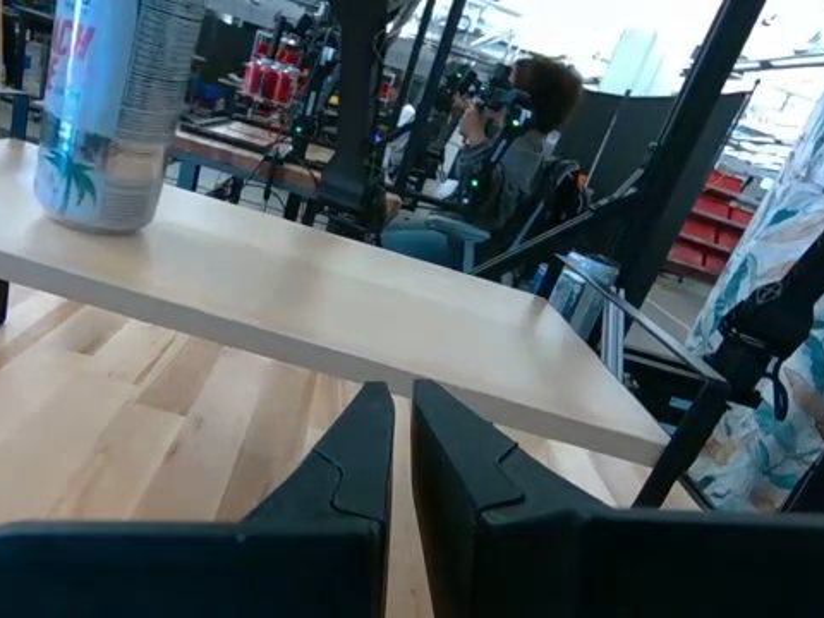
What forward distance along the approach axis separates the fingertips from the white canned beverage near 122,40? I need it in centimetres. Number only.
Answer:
15.9
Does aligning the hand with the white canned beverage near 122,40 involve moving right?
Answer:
Nope
